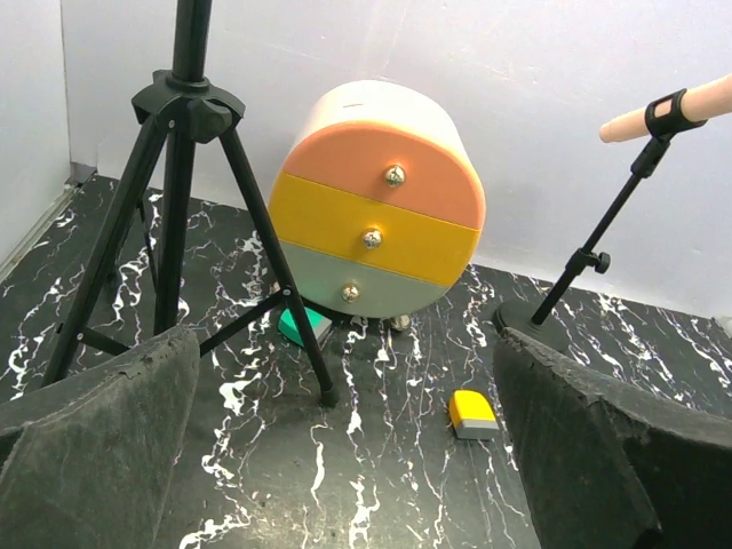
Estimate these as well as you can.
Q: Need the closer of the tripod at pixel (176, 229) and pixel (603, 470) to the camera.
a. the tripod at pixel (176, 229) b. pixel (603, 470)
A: b
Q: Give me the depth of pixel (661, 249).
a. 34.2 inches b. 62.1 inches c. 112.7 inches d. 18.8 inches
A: a
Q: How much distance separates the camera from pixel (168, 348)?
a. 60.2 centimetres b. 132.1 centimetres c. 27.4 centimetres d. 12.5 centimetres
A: d
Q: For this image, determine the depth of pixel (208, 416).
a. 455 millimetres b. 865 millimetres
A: a
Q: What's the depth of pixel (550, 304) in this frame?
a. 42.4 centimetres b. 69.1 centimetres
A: b
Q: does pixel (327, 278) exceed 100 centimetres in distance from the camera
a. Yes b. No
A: b
